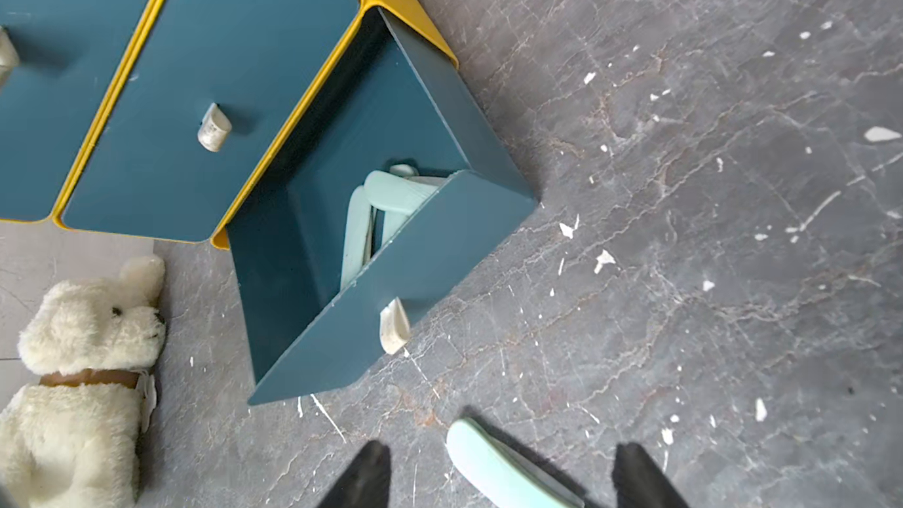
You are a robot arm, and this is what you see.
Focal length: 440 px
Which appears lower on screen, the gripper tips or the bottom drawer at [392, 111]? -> the gripper tips
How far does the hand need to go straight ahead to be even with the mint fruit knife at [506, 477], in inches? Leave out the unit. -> 2.9
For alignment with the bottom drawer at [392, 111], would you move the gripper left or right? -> left
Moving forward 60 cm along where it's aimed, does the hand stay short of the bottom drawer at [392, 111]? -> no
